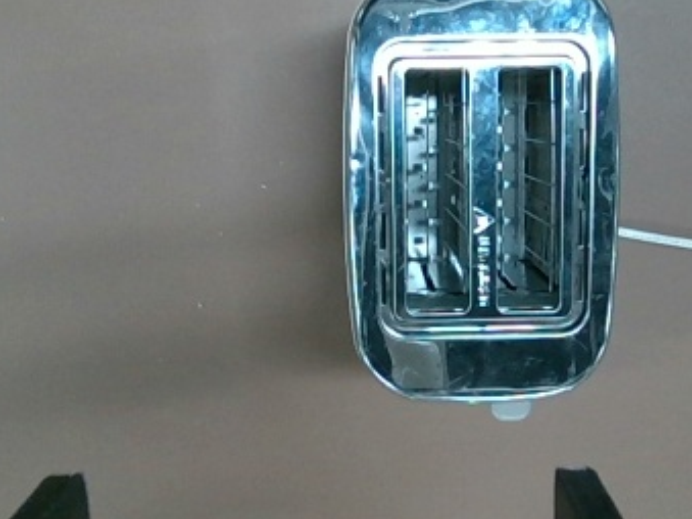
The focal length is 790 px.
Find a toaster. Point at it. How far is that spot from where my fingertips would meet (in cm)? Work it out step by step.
Where the fingertips would meet: pixel (322, 485), depth ≈ 16.4 cm
Toaster: pixel (490, 205), depth ≈ 45.0 cm
Ahead = object depth − fingertip depth = 45.0 − 16.4 = 28.6 cm
Right of the fingertips ≈ 7.7 cm
Down from the fingertips ≈ -5.5 cm
Total distance = √(ahead² + right² + down²) = √(28.6² + 7.7² + (-5.5)²) = 30.1 cm
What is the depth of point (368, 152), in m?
0.44
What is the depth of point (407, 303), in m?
0.46
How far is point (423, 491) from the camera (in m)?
0.65
